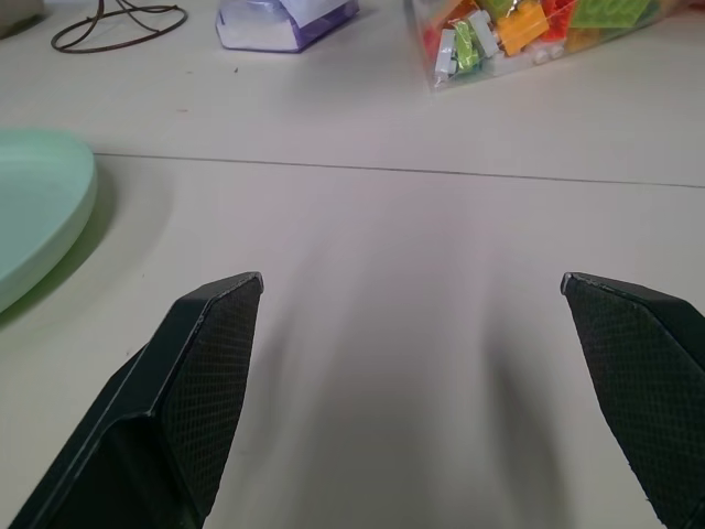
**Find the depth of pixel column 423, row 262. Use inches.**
About 7.5 inches from the camera.

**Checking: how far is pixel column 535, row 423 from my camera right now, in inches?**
Approximately 5.4 inches.

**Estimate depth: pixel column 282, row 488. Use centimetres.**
That's 12.7 centimetres.

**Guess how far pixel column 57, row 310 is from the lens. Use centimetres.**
Roughly 18.9 centimetres from the viewpoint.

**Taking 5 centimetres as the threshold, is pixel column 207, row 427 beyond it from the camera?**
yes

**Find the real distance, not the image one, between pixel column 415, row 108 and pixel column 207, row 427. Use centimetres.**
Straight line: 27.2 centimetres.

